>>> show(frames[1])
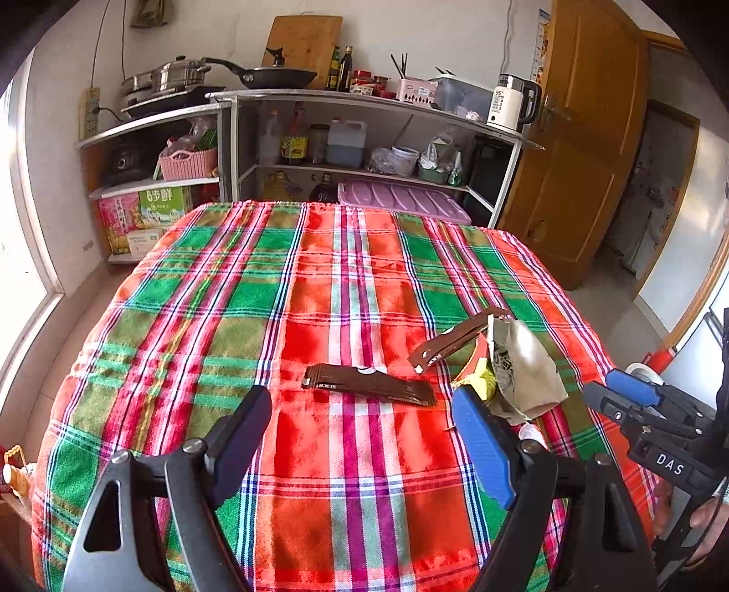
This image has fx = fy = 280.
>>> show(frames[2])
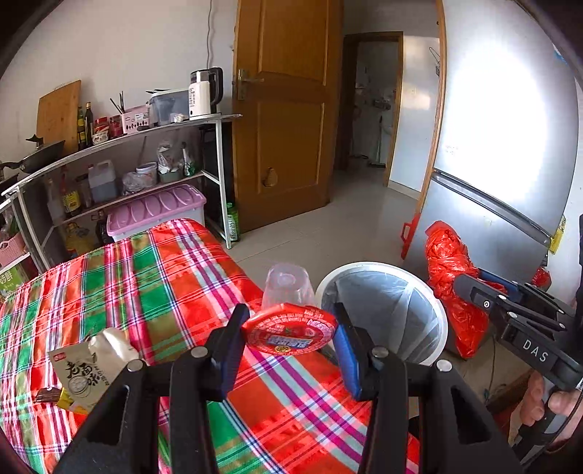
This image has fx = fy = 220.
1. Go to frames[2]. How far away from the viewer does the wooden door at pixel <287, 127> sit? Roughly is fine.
roughly 47 in
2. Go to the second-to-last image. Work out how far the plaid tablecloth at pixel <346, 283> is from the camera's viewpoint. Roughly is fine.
roughly 11 in
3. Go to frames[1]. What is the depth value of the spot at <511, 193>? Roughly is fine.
roughly 41 in
